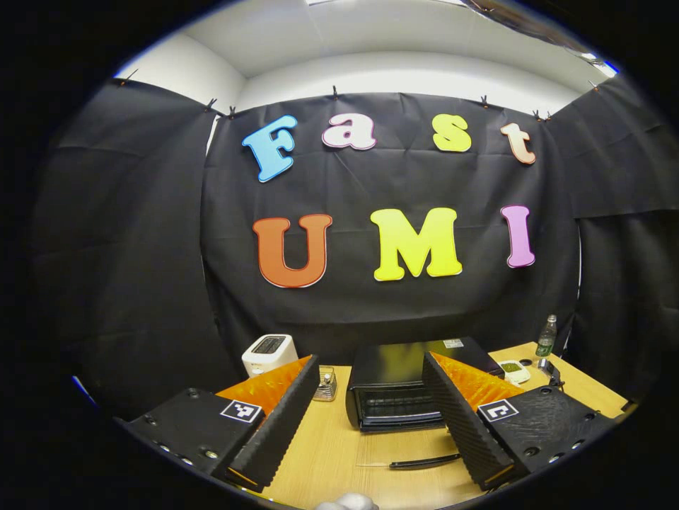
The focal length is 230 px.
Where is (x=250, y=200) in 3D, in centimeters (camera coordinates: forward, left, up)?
(84.4, 36.6, 24.9)

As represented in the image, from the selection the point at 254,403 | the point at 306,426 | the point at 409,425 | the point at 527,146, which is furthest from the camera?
the point at 527,146

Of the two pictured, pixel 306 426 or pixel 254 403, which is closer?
pixel 254 403

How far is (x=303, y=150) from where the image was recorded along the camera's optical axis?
830mm

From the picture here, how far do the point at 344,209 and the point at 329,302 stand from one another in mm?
384

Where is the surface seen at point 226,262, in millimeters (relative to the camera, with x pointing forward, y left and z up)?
(812, 448, -30)

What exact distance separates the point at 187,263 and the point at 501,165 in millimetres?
1323

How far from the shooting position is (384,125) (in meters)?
0.798

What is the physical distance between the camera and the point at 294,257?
813mm

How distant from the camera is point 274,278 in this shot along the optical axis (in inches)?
31.94

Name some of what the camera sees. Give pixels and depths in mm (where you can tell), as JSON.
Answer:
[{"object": "small glass jar", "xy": [327, 386]}, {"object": "bottle", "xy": [547, 337], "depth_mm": 413}, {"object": "wooden table", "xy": [331, 453]}, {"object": "black electric oven", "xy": [395, 386], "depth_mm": 344}, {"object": "white toaster", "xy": [269, 353], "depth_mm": 561}]

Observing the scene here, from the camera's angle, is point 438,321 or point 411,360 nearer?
point 411,360

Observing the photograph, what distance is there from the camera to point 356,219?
0.798 meters

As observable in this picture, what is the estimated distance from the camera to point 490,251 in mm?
718

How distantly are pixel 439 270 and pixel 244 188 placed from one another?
2.804 feet

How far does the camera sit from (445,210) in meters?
0.754

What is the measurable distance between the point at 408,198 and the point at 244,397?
82.3 centimetres

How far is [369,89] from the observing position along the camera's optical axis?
827 millimetres
